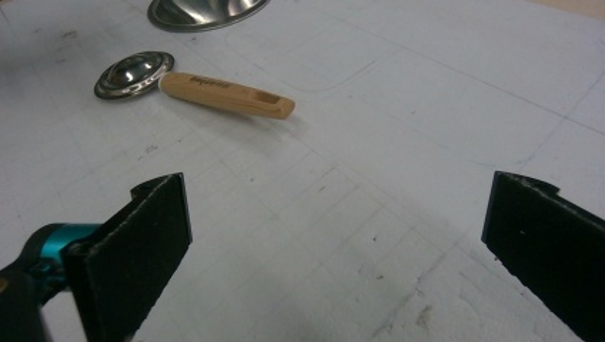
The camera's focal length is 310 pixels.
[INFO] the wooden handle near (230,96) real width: 2 cm
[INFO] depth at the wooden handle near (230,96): 21 cm
